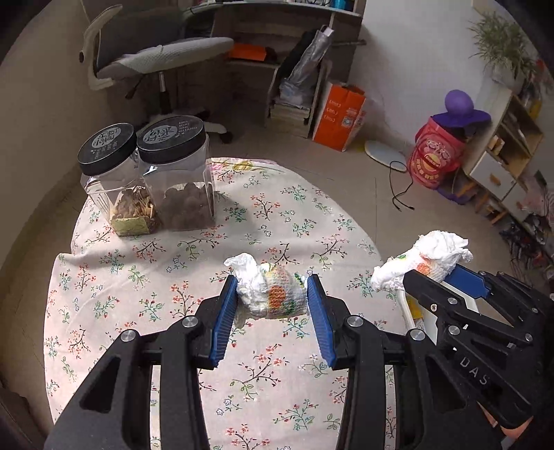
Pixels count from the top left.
> Pixel <229, 59> is how far from the camera?
95.4 cm
> Let me know the depth of pixel <262, 252>.
31.4 cm
> depth from camera for the floral tablecloth at pixel <145, 277>
27.5 cm
> Tell me which of pixel <294, 197> and the small crumpled tissue wad at pixel <270, 291> sits nearer to the lens.
The small crumpled tissue wad at pixel <270, 291>
> How far away from the viewer does pixel <361, 238> sit?
36.2 cm
> How far is it from the small crumpled tissue wad at pixel <270, 291> over to the floral tablecloth at pixel <145, 277>?
25.7 cm
